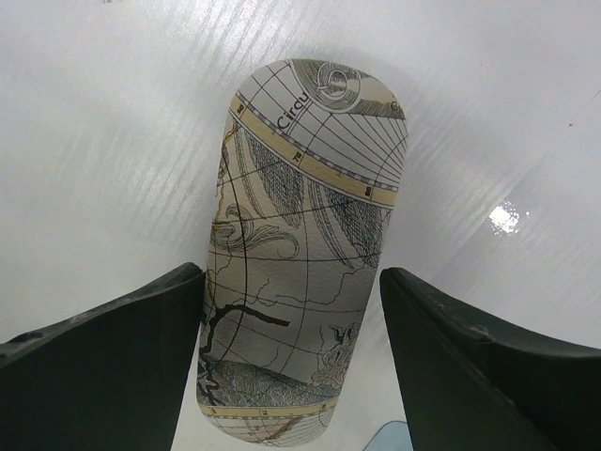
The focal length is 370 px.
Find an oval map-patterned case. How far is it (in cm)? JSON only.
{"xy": [314, 149], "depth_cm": 11.2}
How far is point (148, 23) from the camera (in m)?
0.13
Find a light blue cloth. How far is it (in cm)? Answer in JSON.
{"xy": [392, 437], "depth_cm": 20.2}
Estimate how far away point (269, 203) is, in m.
0.12
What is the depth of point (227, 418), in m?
0.14
